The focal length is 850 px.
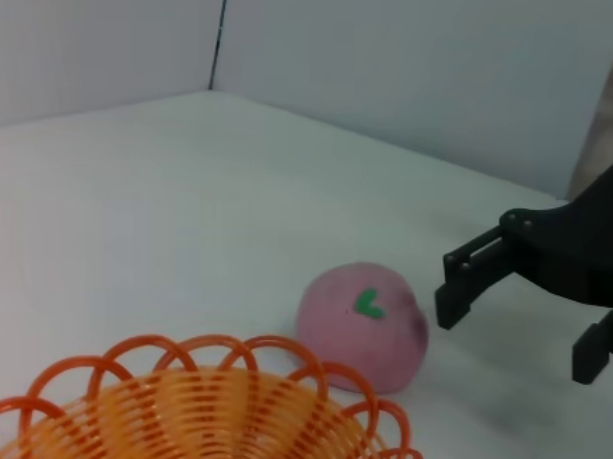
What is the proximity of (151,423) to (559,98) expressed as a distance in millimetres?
618

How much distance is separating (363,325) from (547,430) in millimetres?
104

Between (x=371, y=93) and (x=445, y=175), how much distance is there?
12.7 cm

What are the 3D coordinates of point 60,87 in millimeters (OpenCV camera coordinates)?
(-191, -111, 687)

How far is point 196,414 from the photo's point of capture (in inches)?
11.90

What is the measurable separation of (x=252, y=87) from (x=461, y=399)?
554mm

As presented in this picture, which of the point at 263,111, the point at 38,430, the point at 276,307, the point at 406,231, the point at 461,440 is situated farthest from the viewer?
the point at 263,111

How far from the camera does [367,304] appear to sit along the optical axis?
1.274 feet

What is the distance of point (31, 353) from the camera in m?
0.373

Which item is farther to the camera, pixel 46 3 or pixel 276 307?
pixel 46 3

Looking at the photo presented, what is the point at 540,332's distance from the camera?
0.501 meters

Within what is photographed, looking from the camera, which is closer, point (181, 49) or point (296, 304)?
point (296, 304)

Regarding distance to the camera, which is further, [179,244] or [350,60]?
[350,60]

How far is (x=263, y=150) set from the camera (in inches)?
29.19

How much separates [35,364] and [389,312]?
155 millimetres

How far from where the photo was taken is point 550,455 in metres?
0.377

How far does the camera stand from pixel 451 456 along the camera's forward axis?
36.0 cm

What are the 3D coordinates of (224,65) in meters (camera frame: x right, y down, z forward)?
(-0.084, -0.170, 0.897)

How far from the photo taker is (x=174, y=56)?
817mm

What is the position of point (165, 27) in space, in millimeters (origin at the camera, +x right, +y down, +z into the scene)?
(-126, -182, 790)

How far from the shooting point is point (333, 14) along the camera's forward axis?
847 millimetres

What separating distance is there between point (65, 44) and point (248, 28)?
0.806ft

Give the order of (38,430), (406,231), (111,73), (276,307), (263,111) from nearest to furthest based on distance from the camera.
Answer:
(38,430), (276,307), (406,231), (111,73), (263,111)
